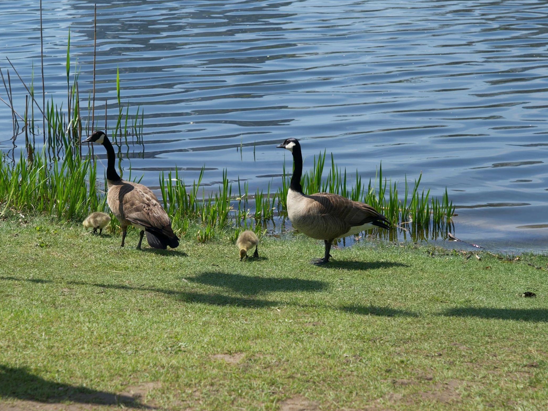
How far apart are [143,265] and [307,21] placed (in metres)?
60.8

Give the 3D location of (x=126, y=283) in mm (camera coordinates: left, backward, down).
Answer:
(1729, -14571, 916)

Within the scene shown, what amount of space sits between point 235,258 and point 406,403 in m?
8.92

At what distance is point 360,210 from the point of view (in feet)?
59.1

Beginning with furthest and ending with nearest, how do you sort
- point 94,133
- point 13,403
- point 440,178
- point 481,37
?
1. point 481,37
2. point 440,178
3. point 94,133
4. point 13,403

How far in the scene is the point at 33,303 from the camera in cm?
1246

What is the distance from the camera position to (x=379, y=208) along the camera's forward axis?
2261 centimetres

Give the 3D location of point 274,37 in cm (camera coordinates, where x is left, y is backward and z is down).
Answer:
(0, -6643, -900)

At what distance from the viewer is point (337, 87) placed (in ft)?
155

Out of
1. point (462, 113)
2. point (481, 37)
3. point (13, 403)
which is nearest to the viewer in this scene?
point (13, 403)

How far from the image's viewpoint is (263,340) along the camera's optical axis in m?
11.1

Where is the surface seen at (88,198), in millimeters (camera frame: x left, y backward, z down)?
(3301, -22110, -127)

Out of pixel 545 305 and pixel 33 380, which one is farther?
pixel 545 305

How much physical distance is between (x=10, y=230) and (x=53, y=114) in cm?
999

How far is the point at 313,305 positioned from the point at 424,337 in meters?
2.09

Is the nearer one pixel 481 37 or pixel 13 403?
pixel 13 403

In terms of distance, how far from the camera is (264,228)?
23.8 m

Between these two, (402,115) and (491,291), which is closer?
(491,291)

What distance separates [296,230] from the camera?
23594 mm

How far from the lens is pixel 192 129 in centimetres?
3909

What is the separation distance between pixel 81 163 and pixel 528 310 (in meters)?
11.4

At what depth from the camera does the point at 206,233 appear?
19.9 meters

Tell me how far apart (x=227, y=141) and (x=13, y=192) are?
51.1ft
